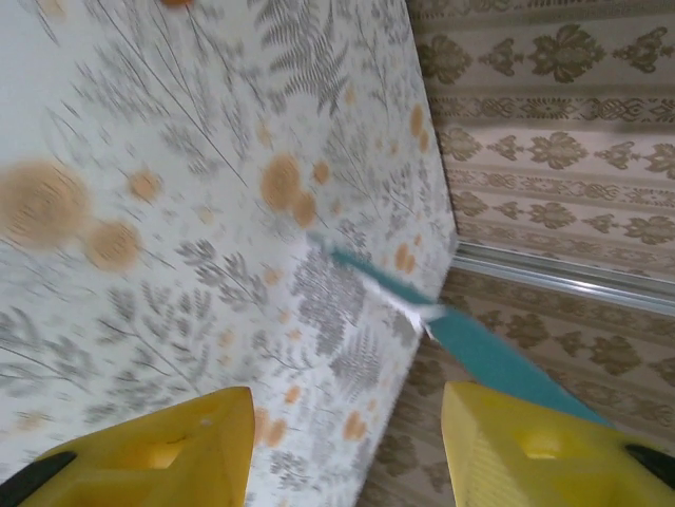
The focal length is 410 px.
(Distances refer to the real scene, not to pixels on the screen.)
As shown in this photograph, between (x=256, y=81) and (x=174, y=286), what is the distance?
0.154 m

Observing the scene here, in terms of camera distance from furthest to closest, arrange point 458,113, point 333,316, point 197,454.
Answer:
point 458,113
point 333,316
point 197,454

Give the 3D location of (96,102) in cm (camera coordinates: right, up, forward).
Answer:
(-12.4, 7.6, 20.6)

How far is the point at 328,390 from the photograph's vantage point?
478 mm

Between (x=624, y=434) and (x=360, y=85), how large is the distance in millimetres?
390

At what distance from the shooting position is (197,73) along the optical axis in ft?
0.820

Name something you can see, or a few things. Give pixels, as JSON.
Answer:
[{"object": "thin teal strip", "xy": [475, 343]}]

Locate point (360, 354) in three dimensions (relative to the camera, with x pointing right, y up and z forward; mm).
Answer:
(25, -129, 531)

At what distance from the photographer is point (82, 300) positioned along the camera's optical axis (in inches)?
8.67

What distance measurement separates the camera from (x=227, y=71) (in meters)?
0.268

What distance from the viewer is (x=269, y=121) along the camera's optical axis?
1.016ft

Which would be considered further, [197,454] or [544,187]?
[544,187]

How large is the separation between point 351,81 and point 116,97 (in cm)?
23.2

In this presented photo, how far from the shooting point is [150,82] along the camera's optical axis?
0.743 ft

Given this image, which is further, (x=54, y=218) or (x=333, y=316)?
(x=333, y=316)

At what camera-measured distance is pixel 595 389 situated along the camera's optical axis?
0.642 meters

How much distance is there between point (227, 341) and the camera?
1.052 ft

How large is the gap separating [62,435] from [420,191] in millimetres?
490
